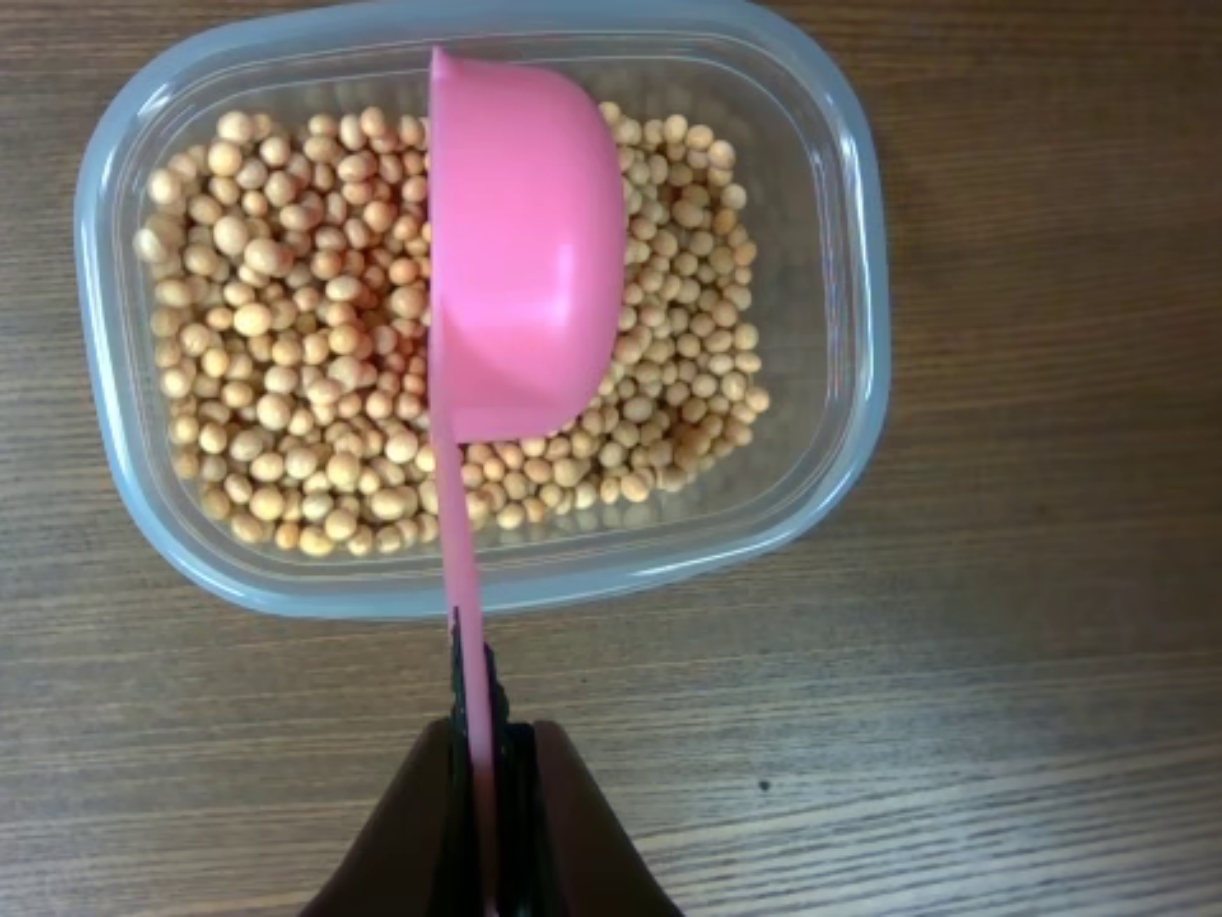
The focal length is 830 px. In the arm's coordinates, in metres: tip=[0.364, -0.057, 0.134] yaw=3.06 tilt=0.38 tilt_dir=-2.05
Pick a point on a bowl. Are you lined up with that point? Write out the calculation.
Bowl: at (716, 62)
Going straight down, the gripper lands at: (493, 760)
Gap right in the picture ≈ 0.057 m
Gap up in the picture ≈ 0.111 m
Picture right, in the arm's axes = (cos(yaw), sin(yaw)) = (cos(3.06), sin(3.06)) = (-0.997, 0.082)
Picture up, in the arm's axes = (-sin(yaw), cos(yaw)) = (-0.082, -0.997)
Move = gap right × picture right + gap up × picture up = 0.057 × (-0.997, 0.082) + 0.111 × (-0.082, -0.997) = (-0.066, -0.106) m
Goal = tip + move = (0.364, -0.057) + (-0.066, -0.106) = (0.298, -0.163) m
Length of the move = √((-0.066)² + (-0.106)²) = 0.125 m
Lined up (within 0.02 m)? 0.125 ≥ 0.02, so no
